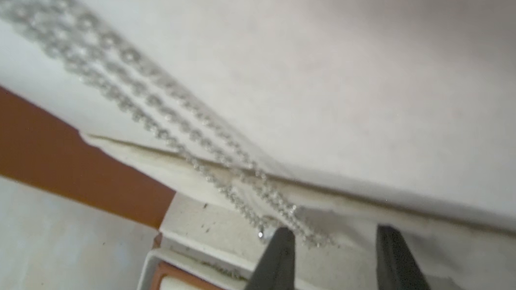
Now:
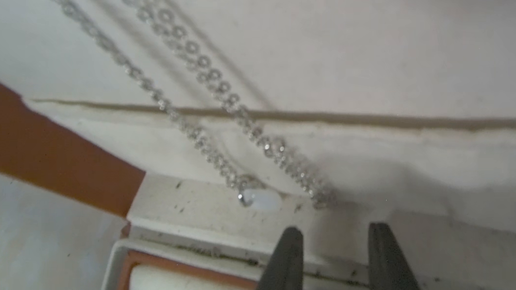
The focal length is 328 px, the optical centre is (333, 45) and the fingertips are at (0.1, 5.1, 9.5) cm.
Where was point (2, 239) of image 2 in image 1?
[45, 223]
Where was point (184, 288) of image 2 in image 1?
out of view
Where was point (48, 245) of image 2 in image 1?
[85, 232]
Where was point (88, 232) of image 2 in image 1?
[121, 224]
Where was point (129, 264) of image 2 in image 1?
[160, 275]
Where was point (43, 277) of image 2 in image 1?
[81, 261]
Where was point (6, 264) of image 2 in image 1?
[50, 246]
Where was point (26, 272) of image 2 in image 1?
[67, 254]
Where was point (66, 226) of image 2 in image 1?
[101, 217]
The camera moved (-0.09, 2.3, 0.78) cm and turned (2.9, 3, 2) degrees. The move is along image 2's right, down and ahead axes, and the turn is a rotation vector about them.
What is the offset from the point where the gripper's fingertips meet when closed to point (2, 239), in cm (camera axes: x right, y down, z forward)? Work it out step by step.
Match in image 1: (45, 223)
Lens distortion: small
Without the rotation = (45, 223) rotated by (-2.9, -3, -2) degrees = (11, 266)
Parallax in y = 266 - 239 = 27 px
Pixels from centre = 266 - 45 = 221 px
Depth = (focal length * move down - pixels from centre * move ahead) / parallax = (328 * 2.3 - 221 * 0.78) / 27 = (754.4 - 172.38) / 27 = 582.02 / 27 = 21.6 cm
Right of the camera: about -22.0 cm
Down from the camera: about 11.9 cm
From the fingertips = (right, down, depth) - fingertips = (-22.0, 11.9, 21.6) - (0.1, 5.1, 9.5) = (-22.1, 6.8, 12.1) cm
Would the fingertips close on that exact spot? no
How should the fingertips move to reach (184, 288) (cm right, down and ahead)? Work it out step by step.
Match in image 1: out of view, so can't triangulate
Depth: about 11.9 cm
Right of the camera: about -5.4 cm
Down from the camera: about 8.3 cm
From the fingertips = (right, down, depth) - fingertips = (-5.4, 8.3, 11.9) - (0.1, 5.1, 9.5) = (-5.5, 3.2, 2.4) cm
Would the fingertips close on that exact spot? no
